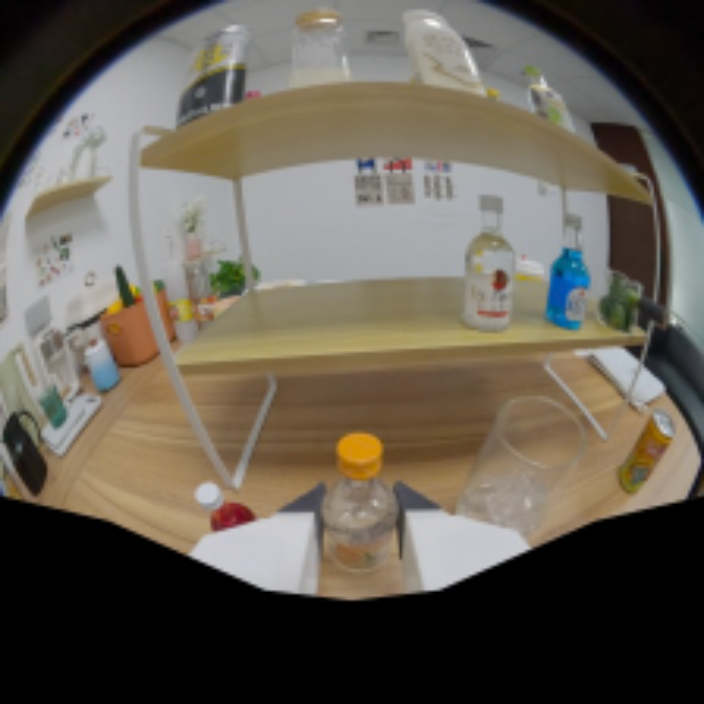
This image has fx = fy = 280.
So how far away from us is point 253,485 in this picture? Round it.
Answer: 26 centimeters.
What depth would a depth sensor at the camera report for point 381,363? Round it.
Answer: 17 centimeters.
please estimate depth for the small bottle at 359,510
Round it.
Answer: 10 centimeters.
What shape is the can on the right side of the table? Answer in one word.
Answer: Cylindrical
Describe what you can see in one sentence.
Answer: A gripper holds a clear bottle with an orange cap over a wooden table, with a two-tier shelf of bottles behind it and a clear glass and a can to the right.
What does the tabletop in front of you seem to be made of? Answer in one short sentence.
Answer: It seems to be made of wood.
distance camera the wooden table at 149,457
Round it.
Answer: 28 centimeters.
